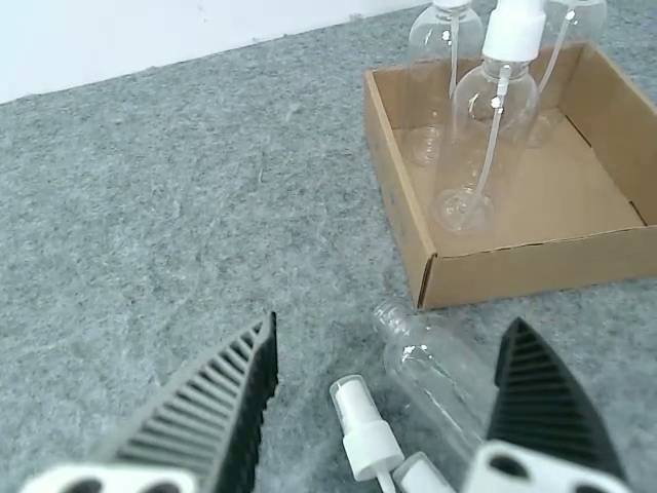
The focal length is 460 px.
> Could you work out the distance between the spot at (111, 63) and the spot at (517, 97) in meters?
0.351
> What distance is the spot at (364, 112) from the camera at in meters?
0.320
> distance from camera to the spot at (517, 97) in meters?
0.210
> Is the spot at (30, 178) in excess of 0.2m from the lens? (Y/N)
Y
